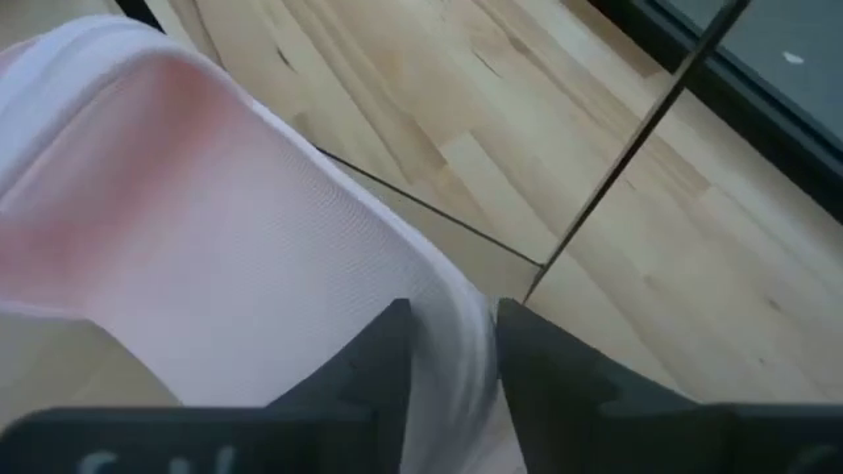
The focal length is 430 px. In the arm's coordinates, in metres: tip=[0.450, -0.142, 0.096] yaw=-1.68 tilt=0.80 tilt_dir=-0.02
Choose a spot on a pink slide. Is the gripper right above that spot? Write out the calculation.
Pink slide: at (191, 235)
Spot straight below the gripper: (459, 373)
Gap right in the image ≈ -0.084 m
Gap up in the image ≈ 0.028 m
Image right, in the arm's axes = (cos(yaw), sin(yaw)) = (cos(-1.68), sin(-1.68)) = (-0.109, -0.994)
Image up, in the arm's axes = (-sin(yaw), cos(yaw)) = (0.994, -0.109)
Move = gap right · image right + gap up · image up = -0.084 · (-0.109, -0.994) + 0.028 · (0.994, -0.109) = (0.037, 0.080) m
Target = tip + move = (0.450, -0.142) + (0.037, 0.080) = (0.487, -0.062) m
Length of the move = √(0.037² + 0.080²) = 0.088 m
Lined up (within 0.02 m)? 0.088 ≥ 0.02, so no
